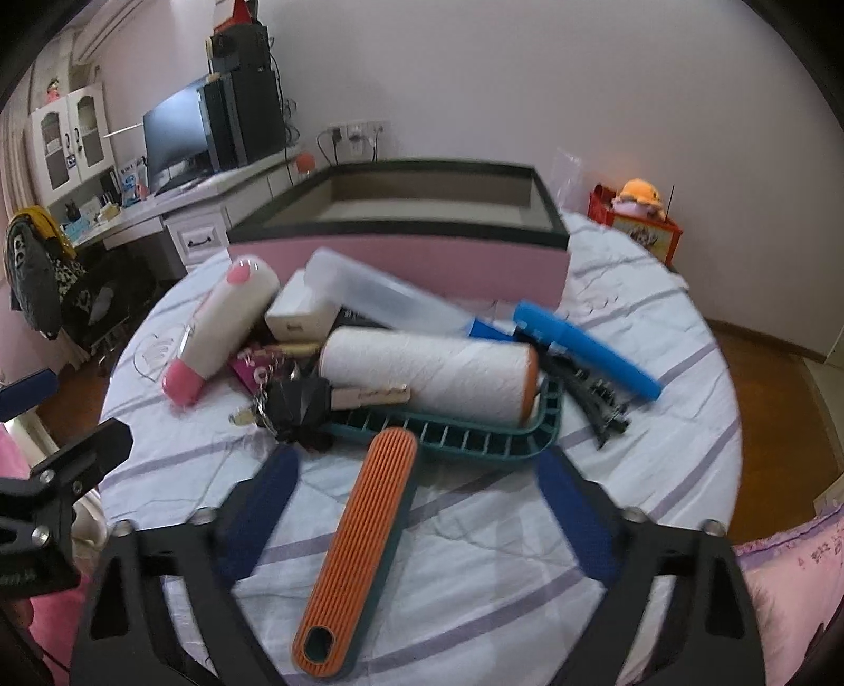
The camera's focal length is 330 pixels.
Operator: vertically in the picture, does the lint roller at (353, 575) go down or up to reach the white roll?
Robot: Up
Operator: Quick one: in the image, is the white roll right of the lint roller or left of it?
Robot: Right
Operator: Is the white roll too wide relative to a 54 mm gripper opening?
Robot: No
Operator: left or right: which way does the striped cloth at (488, 599) go to reach the lint roller?
Robot: Left
Operator: To get the lint roller over to the white roll, would it have to move closer to the camera or farther from the camera?
Robot: Farther
Operator: For the striped cloth at (488, 599) to reach the white roll, which vertical direction in the image does it need to move?
Robot: Up
